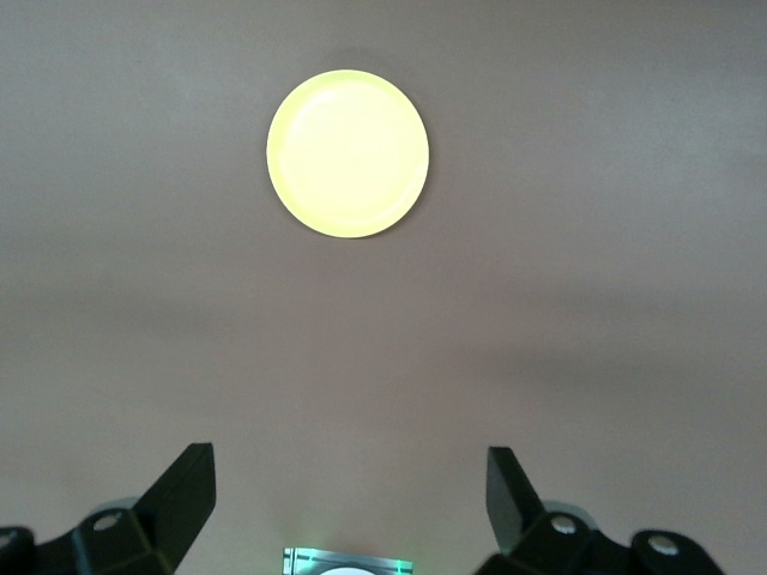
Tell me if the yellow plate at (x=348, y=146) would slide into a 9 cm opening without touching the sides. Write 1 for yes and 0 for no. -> 0
